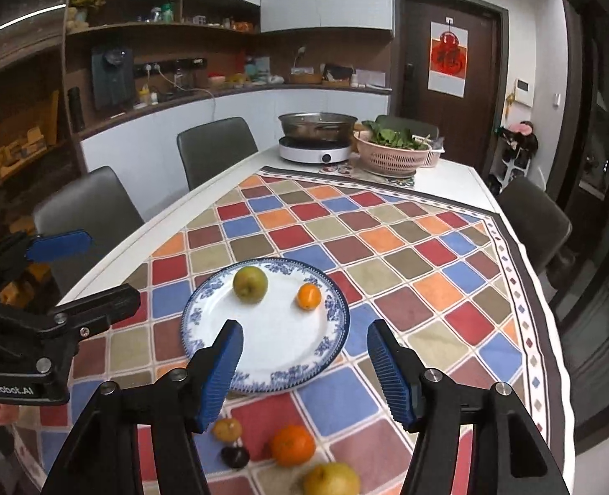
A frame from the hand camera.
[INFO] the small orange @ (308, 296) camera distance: 12.8 inches
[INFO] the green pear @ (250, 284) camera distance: 12.8 inches
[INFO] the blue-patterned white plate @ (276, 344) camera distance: 11.5 inches
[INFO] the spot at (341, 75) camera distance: 67.3 inches
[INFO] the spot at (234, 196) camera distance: 24.5 inches
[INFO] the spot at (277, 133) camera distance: 78.3 inches
